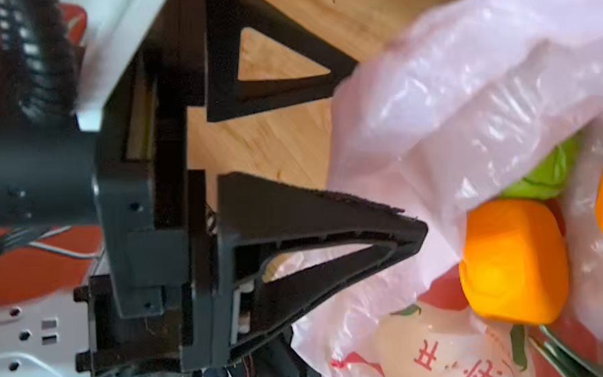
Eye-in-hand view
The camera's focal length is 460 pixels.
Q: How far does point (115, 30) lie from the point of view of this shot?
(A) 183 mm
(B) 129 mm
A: B
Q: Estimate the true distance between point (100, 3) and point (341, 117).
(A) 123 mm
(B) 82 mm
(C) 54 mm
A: B
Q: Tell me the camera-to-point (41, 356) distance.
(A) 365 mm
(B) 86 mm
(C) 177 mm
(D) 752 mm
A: A
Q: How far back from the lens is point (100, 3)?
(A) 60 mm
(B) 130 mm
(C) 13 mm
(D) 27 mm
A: B
